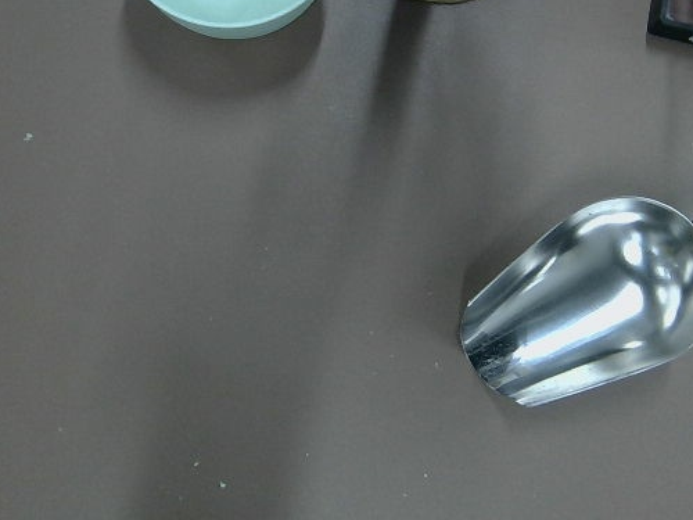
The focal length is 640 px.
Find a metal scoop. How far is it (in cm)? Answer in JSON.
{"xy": [614, 291], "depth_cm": 38.0}
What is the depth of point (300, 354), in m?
0.388
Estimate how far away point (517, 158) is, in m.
0.421
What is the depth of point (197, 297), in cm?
39.3
